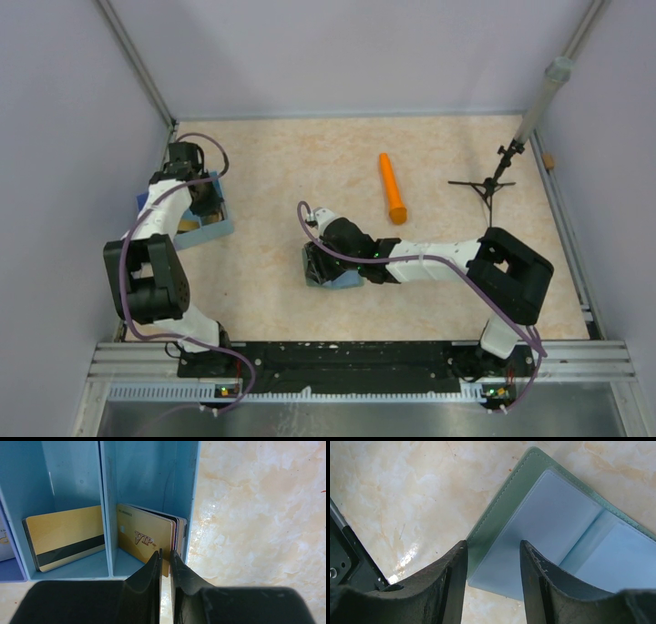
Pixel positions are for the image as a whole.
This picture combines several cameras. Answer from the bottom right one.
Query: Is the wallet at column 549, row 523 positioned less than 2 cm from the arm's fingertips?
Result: Nope
